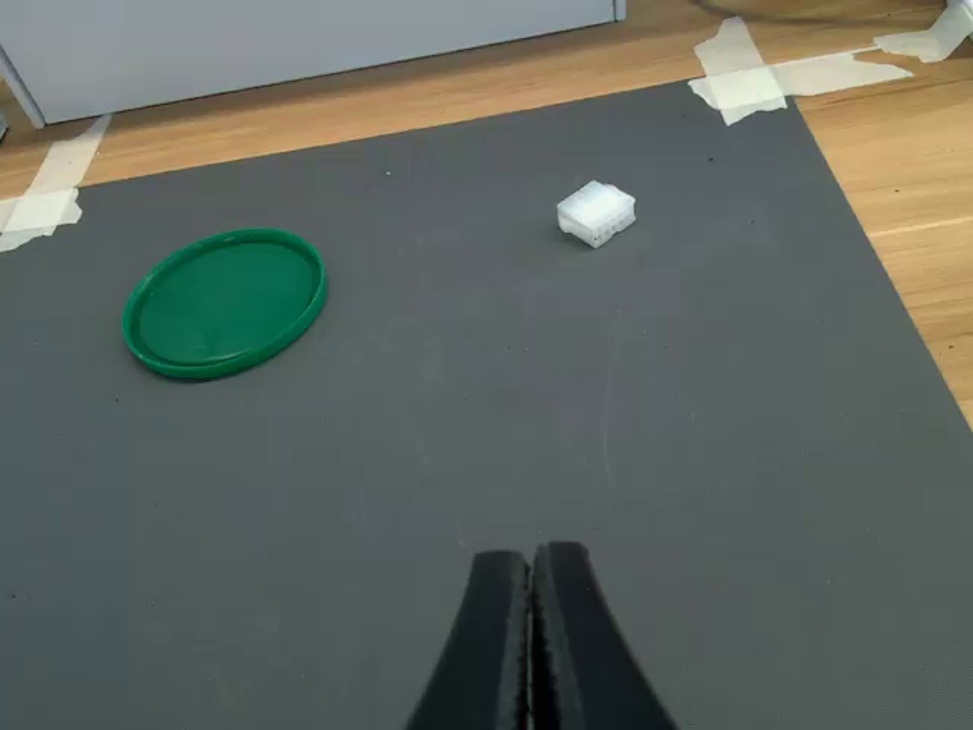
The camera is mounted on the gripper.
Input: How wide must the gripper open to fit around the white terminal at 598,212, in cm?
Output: Close to 3.0 centimeters.
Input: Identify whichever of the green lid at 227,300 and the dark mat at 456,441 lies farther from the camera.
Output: It's the green lid.
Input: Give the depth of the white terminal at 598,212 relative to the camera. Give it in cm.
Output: Estimated at 38.7 centimeters.
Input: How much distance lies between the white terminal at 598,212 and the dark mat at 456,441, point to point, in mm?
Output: Around 122 millimeters, point to point.
